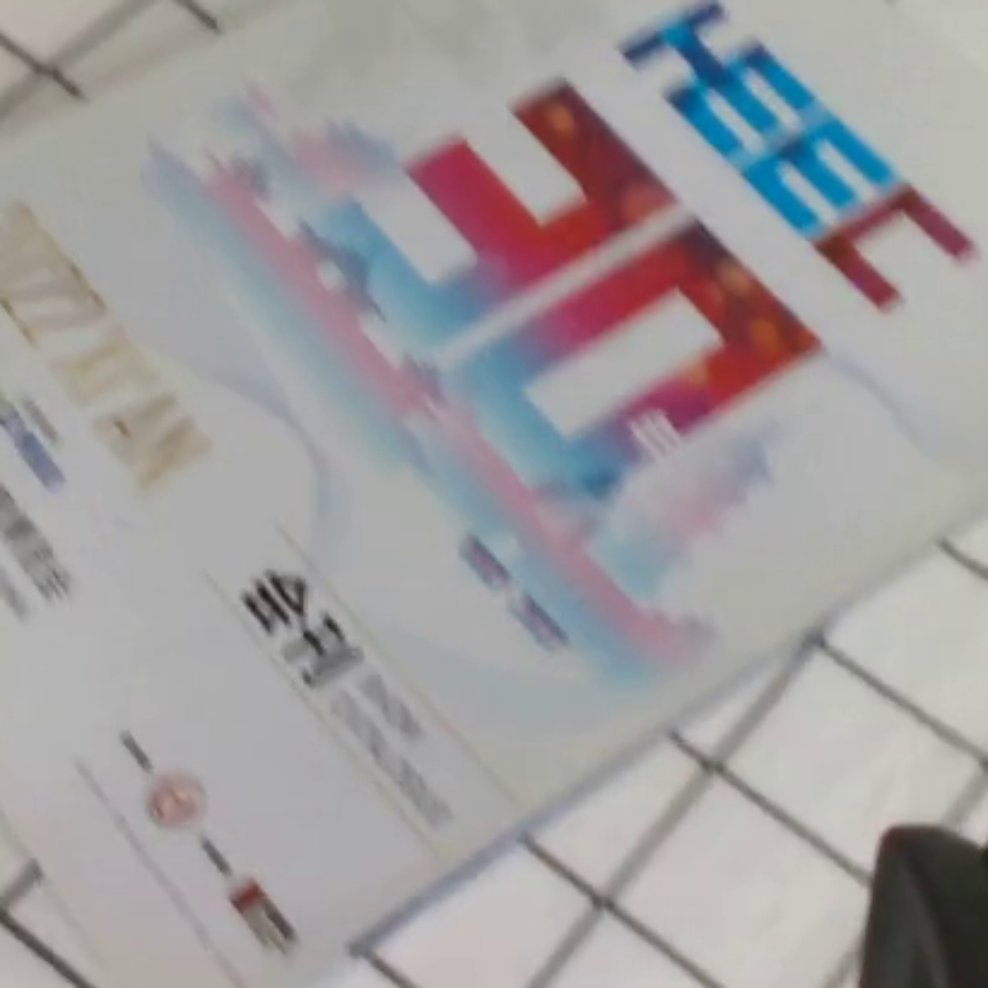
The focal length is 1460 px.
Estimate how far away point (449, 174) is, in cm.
36.6
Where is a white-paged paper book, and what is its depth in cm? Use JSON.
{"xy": [312, 444], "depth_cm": 33.3}
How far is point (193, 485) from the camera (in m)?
0.326
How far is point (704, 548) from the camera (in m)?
0.334
